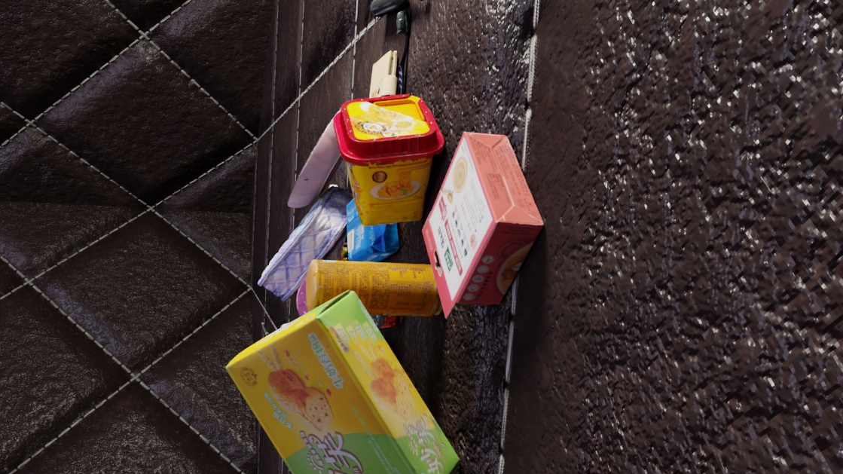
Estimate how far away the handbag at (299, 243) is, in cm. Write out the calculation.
Edges: (348, 191), (270, 292)
True span: about 21.3 cm
Apparent span = sqrt((348 - 270)^2 + (292 - 191)^2) = 128 px
Focal length: about 690 px
Depth = focal length * true span / apparent span = 690 * 21.3 / 128 = 114.8 cm
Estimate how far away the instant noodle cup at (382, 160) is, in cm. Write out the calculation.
Edges: (389, 95), (388, 224)
True span: about 15.0 cm
Apparent span = sqrt((389 - 388)^2 + (224 - 95)^2) = 129 px
Depth = focal length * true span / apparent span = 690 * 15.0 / 129 = 80.2 cm
